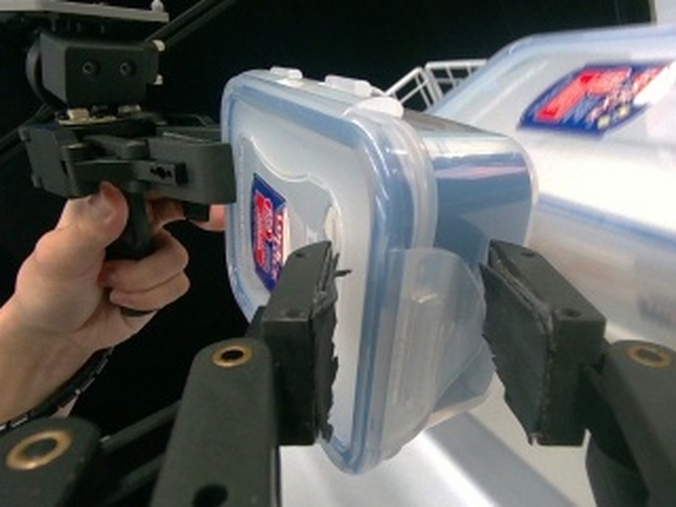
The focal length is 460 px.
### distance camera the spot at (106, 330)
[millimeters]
Around 280 mm.

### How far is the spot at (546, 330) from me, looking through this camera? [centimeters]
7.2 cm, roughly.

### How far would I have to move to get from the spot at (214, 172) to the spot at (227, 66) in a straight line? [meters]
Best guess: 1.025 m.

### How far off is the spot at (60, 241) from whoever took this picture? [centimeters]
Depth: 23.2 cm.

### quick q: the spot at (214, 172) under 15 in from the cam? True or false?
True

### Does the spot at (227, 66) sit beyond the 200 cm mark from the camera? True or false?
False

